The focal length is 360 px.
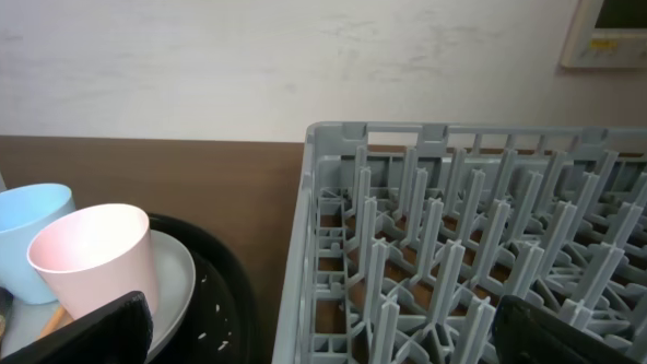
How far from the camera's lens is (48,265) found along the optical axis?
244 millimetres

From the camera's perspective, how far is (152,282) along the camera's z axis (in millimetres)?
271

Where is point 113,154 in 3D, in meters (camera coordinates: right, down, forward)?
(-0.350, -0.045, 0.581)

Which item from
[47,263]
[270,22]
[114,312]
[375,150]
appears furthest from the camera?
[375,150]

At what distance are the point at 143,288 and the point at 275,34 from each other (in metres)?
0.429

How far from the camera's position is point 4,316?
26.8 cm

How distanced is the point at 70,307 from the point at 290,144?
42.4 cm

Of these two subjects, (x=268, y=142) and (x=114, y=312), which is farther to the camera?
(x=268, y=142)

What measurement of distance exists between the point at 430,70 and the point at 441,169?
0.684ft

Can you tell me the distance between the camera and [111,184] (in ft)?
1.623

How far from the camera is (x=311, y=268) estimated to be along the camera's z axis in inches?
10.85

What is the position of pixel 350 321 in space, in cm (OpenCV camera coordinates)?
(2.1, 10.9, 27.9)

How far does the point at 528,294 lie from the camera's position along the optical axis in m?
0.298

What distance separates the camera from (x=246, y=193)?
0.482 meters

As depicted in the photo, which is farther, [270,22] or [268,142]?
[268,142]

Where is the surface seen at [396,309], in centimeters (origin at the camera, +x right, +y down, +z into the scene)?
(3.9, 6.9, 19.3)

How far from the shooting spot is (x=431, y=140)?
42.9cm

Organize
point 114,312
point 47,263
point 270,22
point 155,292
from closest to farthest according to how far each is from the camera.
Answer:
1. point 114,312
2. point 47,263
3. point 155,292
4. point 270,22

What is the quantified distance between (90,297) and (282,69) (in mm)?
439

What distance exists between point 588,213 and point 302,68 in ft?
1.434

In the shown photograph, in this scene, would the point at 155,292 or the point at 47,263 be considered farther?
the point at 155,292

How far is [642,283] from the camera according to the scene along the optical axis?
1.080ft

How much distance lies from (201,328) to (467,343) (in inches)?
7.66
